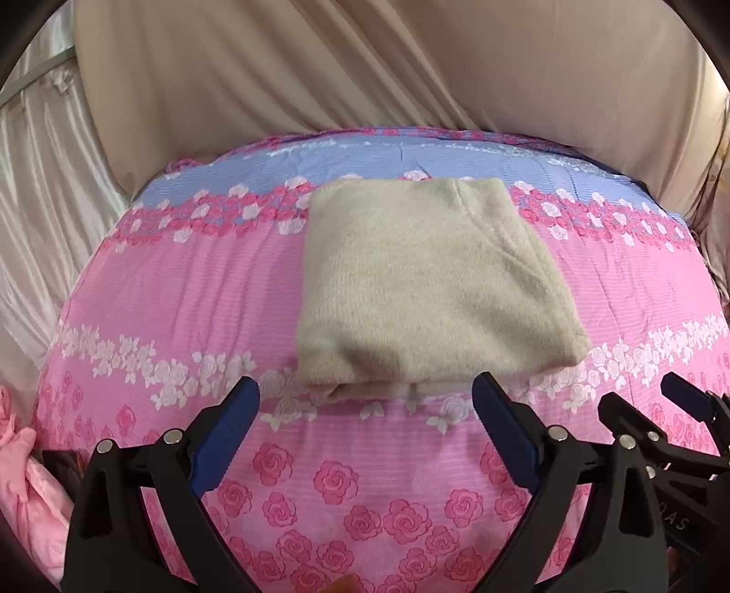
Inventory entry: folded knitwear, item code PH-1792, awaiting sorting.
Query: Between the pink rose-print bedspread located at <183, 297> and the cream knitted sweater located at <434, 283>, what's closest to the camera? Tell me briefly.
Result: That would be the cream knitted sweater.
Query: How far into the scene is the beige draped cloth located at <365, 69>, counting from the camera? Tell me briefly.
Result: The beige draped cloth located at <365, 69> sits about 39.1 centimeters away.
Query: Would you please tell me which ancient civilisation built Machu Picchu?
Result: The Inca
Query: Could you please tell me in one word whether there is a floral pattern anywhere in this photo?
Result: Yes
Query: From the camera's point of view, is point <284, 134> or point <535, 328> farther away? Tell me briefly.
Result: Looks like point <284, 134>.
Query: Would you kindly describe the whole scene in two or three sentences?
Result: A folded, cream-coloured knitted item lies on a pink and blue sheet printed with roses. Beige fabric hangs behind it, and a shiny pale curtain is at the left. Dark gripper fingers reach in from the bottom of the view.
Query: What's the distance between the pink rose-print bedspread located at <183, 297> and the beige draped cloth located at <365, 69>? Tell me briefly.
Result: Around 48.8 centimeters, point to point.
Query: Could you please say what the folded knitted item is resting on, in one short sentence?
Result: It is resting on a rose-patterned sheet.
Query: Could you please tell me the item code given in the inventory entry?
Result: PH-1792
